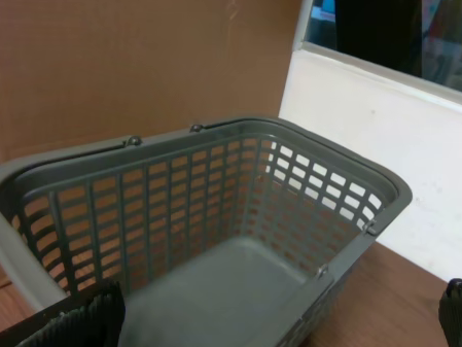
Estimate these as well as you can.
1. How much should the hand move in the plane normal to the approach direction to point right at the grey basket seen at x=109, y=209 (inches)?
left: 8.2; down: 5.5
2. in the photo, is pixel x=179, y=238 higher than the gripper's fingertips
yes
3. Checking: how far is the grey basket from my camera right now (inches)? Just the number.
16.0
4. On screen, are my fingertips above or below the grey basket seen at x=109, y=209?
below
